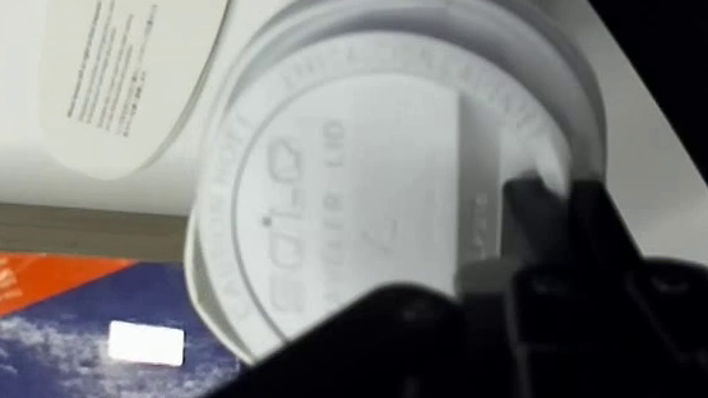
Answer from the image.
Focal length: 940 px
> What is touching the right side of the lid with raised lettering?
The black gripper
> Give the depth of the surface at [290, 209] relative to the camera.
The depth is 19 centimetres.
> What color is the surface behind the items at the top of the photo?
White or pale grey
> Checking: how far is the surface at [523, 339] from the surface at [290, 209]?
I'd say 9 centimetres.
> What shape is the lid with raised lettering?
Round
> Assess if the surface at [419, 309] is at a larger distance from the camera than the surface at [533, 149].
No
